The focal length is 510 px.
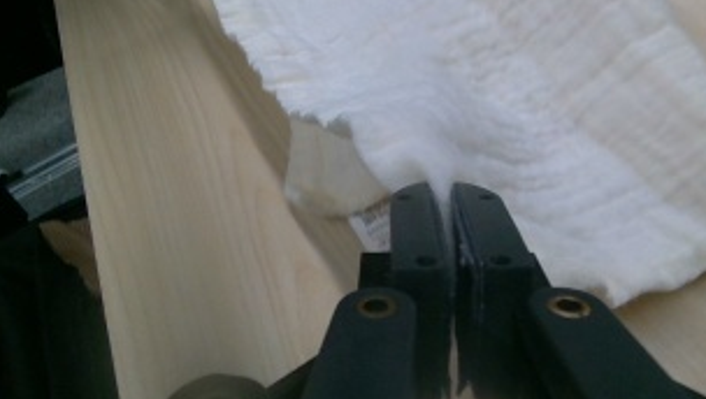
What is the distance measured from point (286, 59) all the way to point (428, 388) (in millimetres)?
156

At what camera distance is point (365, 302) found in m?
0.07

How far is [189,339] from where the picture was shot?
17.7 centimetres

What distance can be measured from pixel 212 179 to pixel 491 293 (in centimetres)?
17.0

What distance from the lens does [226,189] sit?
0.709 ft

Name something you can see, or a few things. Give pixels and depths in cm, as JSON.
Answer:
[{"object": "cloth", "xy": [532, 68], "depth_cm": 18.8}]

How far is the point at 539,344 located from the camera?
6.3cm

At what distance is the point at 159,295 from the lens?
7.57 inches

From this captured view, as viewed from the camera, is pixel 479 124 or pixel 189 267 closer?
pixel 479 124

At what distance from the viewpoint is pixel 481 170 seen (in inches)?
6.41

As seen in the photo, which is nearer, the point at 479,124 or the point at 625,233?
the point at 625,233

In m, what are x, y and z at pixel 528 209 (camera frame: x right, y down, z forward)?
(0.057, 0.003, 0.161)

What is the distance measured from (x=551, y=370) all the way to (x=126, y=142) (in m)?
0.24

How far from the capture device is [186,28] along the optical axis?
0.999ft

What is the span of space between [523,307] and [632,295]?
7.9 centimetres

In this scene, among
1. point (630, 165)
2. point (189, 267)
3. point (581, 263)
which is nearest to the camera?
point (581, 263)

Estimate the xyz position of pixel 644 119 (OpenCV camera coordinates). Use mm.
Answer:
(97, -27, 159)

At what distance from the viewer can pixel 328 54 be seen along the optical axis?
204 millimetres
